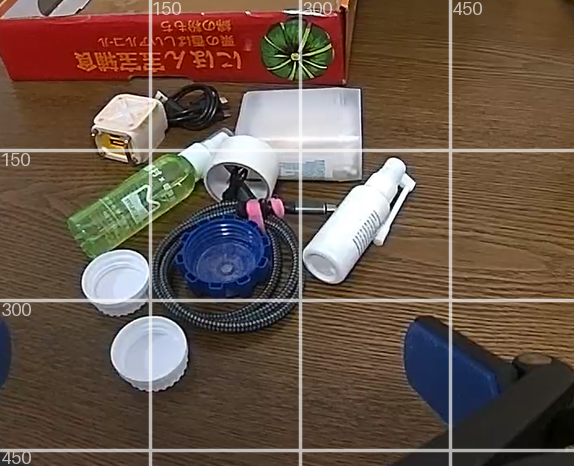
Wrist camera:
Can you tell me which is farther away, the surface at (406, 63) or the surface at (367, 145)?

The surface at (406, 63)

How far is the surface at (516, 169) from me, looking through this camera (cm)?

40.7 cm

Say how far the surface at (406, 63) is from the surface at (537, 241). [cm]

21.5 cm

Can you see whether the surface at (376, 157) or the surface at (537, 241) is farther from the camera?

The surface at (376, 157)

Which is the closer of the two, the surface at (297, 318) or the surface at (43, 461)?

The surface at (43, 461)

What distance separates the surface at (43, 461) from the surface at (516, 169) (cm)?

35.5 cm

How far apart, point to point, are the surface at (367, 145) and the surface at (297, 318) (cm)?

15.5 cm

